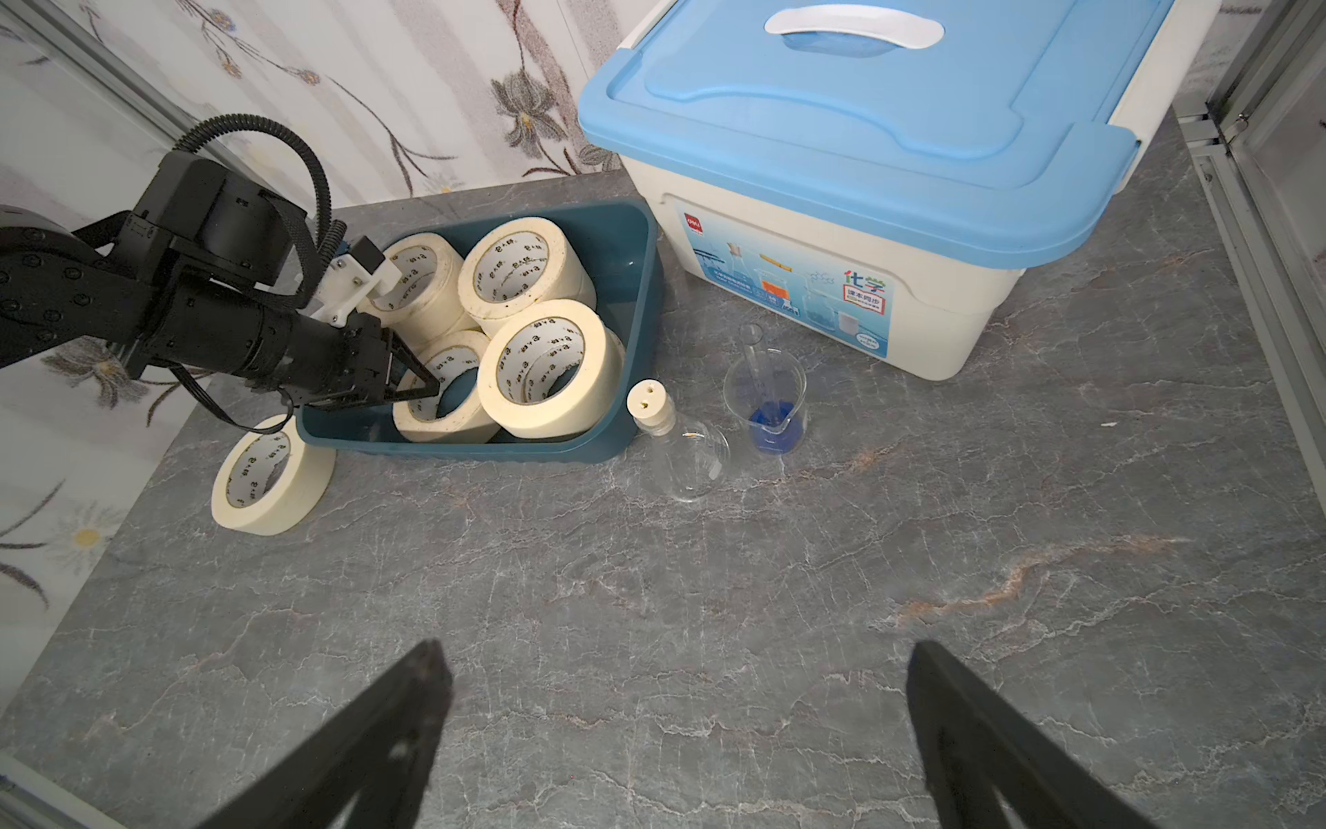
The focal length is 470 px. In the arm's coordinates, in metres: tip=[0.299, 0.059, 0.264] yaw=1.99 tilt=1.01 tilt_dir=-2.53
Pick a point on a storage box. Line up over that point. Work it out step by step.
Storage box: pixel (867, 157)
Where the gripper would land: (789, 683)
Offset right in the image: about 0.082 m
Offset up in the image: about 0.222 m
Image right, in the arm's axes = (cos(yaw), sin(yaw)) = (cos(1.99), sin(1.99)) = (-0.407, 0.913)
Image up, in the arm's axes = (-sin(yaw), cos(yaw)) = (-0.913, -0.407)
Move = offset right * image right + offset up * image up = 0.082 * (-0.407, 0.913) + 0.222 * (-0.913, -0.407) = (-0.236, -0.015) m
New position = tip + move = (0.299, 0.059) + (-0.236, -0.015) = (0.063, 0.044) m
Length of the move = sqrt((-0.236)^2 + (-0.015)^2) = 0.236 m
Already lined up (within 0.02 m)? 0.236 >= 0.02, so no
